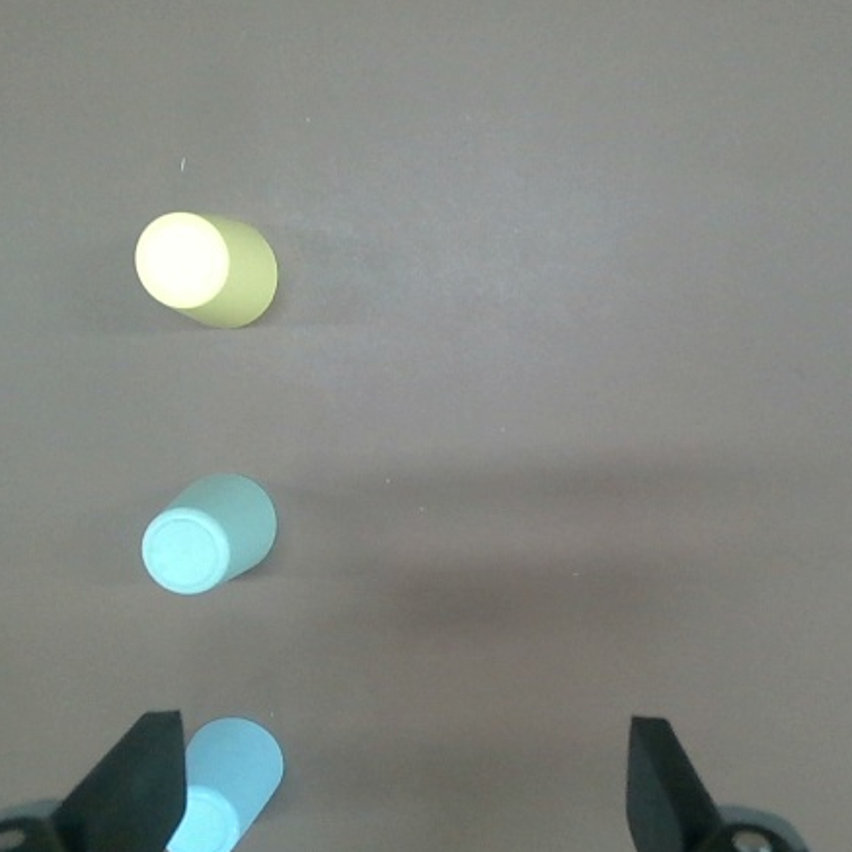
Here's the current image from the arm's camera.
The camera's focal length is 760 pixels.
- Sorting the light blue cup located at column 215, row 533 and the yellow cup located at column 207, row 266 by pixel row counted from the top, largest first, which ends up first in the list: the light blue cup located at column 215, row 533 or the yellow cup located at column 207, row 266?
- The light blue cup.
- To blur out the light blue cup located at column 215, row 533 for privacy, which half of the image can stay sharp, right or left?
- Right.
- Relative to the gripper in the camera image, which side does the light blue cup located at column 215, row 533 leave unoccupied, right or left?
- Right.
